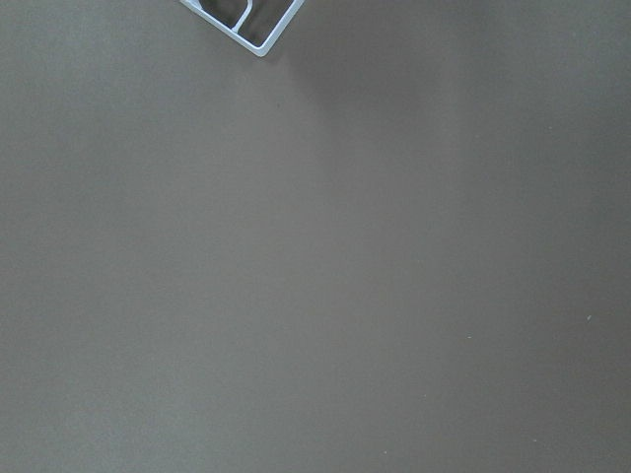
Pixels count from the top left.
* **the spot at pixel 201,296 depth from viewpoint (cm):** 35.8
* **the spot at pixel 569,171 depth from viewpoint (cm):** 34.7
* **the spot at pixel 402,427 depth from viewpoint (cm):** 35.1
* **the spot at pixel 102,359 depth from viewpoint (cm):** 36.1
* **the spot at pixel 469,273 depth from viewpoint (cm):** 35.0
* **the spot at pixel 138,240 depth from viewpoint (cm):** 36.1
